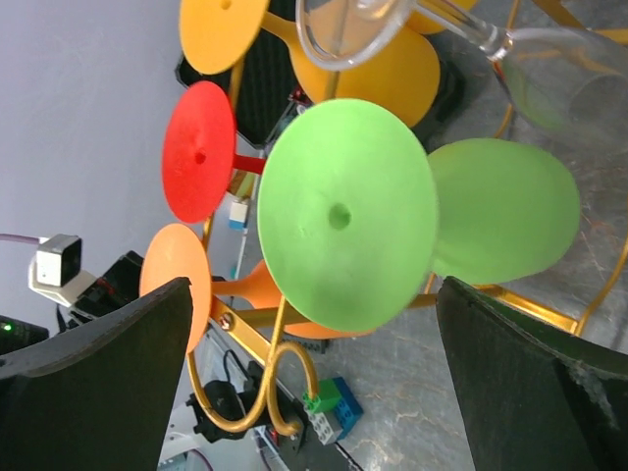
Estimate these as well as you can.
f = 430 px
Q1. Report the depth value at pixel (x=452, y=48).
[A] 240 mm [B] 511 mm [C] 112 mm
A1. [B] 511 mm

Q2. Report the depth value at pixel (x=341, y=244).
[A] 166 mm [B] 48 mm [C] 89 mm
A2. [A] 166 mm

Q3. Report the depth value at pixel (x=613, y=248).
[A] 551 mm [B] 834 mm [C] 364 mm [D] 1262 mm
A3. [C] 364 mm

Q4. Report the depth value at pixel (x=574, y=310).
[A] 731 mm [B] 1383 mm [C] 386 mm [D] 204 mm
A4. [C] 386 mm

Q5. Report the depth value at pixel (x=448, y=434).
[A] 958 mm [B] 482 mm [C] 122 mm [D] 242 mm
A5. [B] 482 mm

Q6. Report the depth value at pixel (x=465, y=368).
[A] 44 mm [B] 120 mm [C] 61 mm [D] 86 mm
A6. [B] 120 mm

